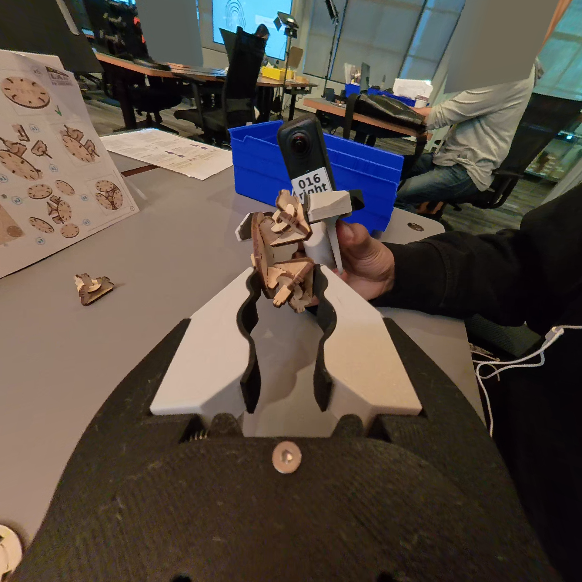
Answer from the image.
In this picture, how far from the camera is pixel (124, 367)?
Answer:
~7.6 in
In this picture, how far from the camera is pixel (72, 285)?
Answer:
~9.5 in
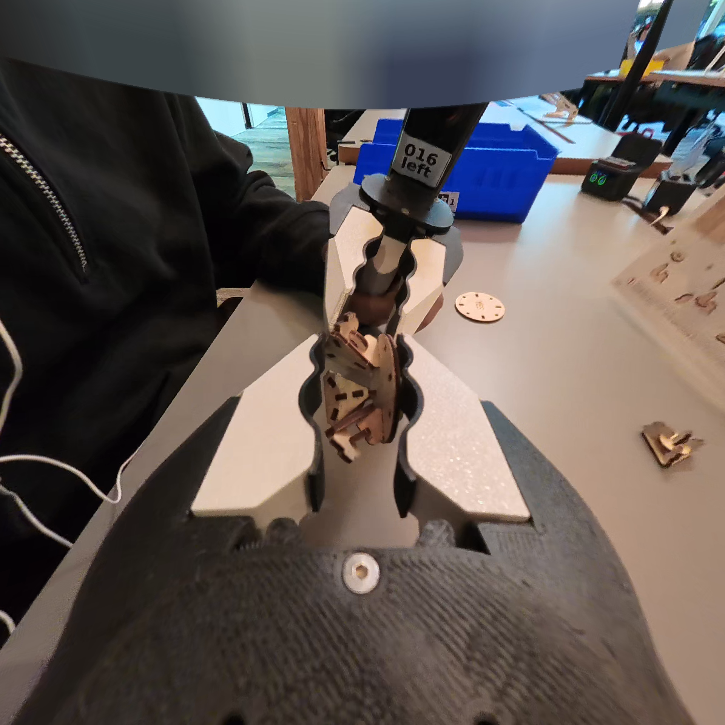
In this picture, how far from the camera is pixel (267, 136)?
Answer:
~156.7 in
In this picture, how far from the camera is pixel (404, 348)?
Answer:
~4.8 in
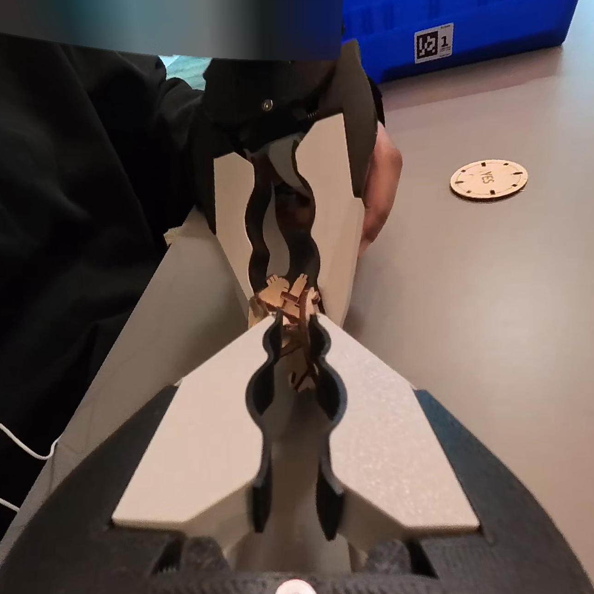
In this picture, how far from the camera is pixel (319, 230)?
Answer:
~7.0 in
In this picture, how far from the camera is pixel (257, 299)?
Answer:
~6.8 in
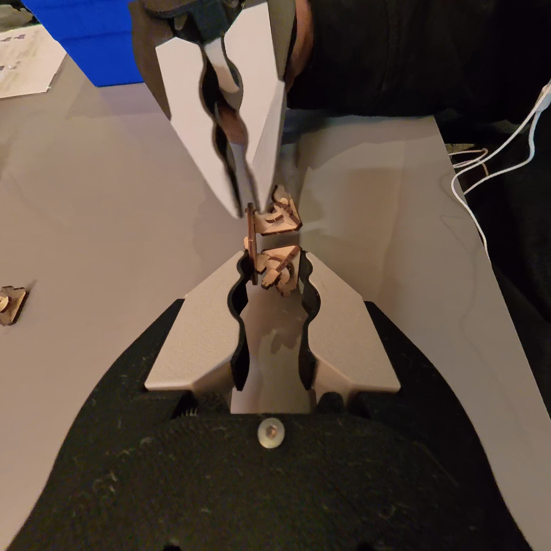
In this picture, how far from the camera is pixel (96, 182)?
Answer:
~9.6 in
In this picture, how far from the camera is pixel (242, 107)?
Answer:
~4.6 in
